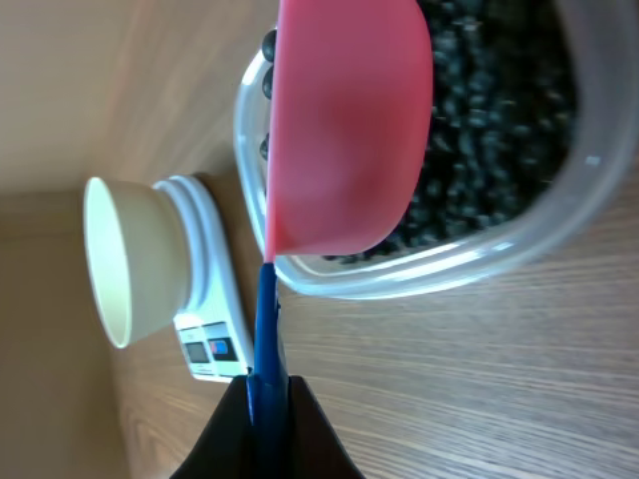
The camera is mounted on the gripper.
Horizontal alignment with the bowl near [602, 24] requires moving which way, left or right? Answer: I'd say right.
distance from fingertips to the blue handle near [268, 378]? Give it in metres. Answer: 0.019 metres from the fingertips.
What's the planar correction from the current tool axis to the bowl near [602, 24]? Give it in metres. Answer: You'd move 0.076 metres to the right and 0.075 metres up.
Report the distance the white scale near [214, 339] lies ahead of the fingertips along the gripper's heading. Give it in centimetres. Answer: Roughly 27.5 centimetres ahead of the tips.
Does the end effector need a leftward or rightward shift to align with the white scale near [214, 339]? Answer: The answer is left.
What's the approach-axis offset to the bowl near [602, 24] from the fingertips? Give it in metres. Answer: Approx. 0.039 metres.
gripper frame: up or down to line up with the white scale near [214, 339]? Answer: Go down.
